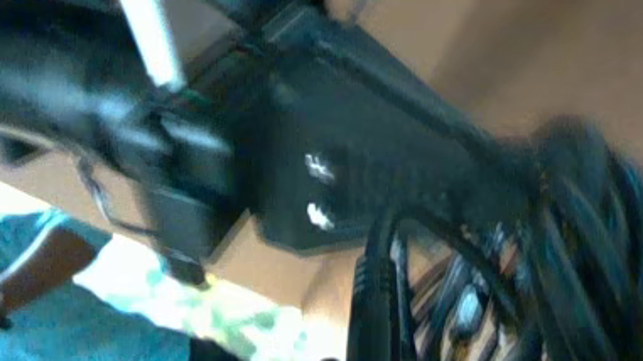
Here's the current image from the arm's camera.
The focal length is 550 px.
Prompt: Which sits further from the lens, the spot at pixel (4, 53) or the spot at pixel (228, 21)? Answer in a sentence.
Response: Of the spot at pixel (228, 21) and the spot at pixel (4, 53), the more distant from the viewpoint is the spot at pixel (4, 53).

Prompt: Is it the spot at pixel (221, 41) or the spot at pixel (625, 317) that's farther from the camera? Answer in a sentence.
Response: Of the spot at pixel (221, 41) and the spot at pixel (625, 317), the more distant from the viewpoint is the spot at pixel (221, 41).

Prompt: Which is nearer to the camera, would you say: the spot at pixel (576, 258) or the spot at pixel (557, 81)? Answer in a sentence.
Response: Depth-wise, of the spot at pixel (576, 258) and the spot at pixel (557, 81), the nearer is the spot at pixel (576, 258).

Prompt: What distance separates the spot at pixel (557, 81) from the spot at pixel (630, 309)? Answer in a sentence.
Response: The segment joining the spot at pixel (557, 81) and the spot at pixel (630, 309) has a length of 45.2 centimetres.

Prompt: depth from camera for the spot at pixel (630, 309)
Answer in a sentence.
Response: The spot at pixel (630, 309) has a depth from the camera of 12.0 centimetres.

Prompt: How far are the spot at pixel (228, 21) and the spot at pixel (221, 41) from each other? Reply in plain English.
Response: Straight-line distance, the spot at pixel (228, 21) to the spot at pixel (221, 41): 0.7 centimetres.

